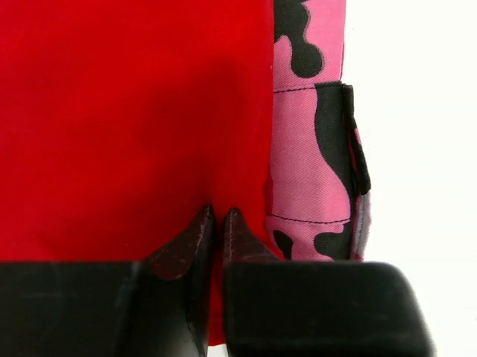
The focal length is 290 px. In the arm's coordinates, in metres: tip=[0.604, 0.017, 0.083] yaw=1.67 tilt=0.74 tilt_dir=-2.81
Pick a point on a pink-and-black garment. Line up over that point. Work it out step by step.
Pink-and-black garment: at (305, 171)
Spot straight below the gripper: (222, 214)
Error right in the image ≈ 0.040 m
Error up in the image ≈ 0.022 m
Image right, in the arm's axes = (cos(yaw), sin(yaw)) = (cos(1.67), sin(1.67)) = (-0.099, 0.995)
Image up, in the arm's axes = (-sin(yaw), cos(yaw)) = (-0.995, -0.099)
Move = error right × image right + error up × image up = 0.040 × (-0.099, 0.995) + 0.022 × (-0.995, -0.099) = (-0.026, 0.038) m
Target = tip + move = (0.604, 0.017) + (-0.026, 0.038) = (0.578, 0.055) m
Length of the move = √((-0.026)² + 0.038²) = 0.046 m
Lined up to begin with (within 0.02 m)? 0.046 ≥ 0.02, so no
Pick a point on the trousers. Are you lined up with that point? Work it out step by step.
Trousers: at (134, 111)
Spot straight below the gripper: (222, 214)
Error right in the image ≈ -0.039 m
Error up in the image ≈ 0.050 m
Image right, in the arm's axes = (cos(yaw), sin(yaw)) = (cos(1.67), sin(1.67)) = (-0.099, 0.995)
Image up, in the arm's axes = (-sin(yaw), cos(yaw)) = (-0.995, -0.099)
Move = error right × image right + error up × image up = -0.039 × (-0.099, 0.995) + 0.050 × (-0.995, -0.099) = (-0.046, -0.044) m
Target = tip + move = (0.604, 0.017) + (-0.046, -0.044) = (0.558, -0.027) m
Length of the move = √((-0.046)² + (-0.044)²) = 0.064 m
Lined up (within 0.02 m)? 0.064 ≥ 0.02, so no
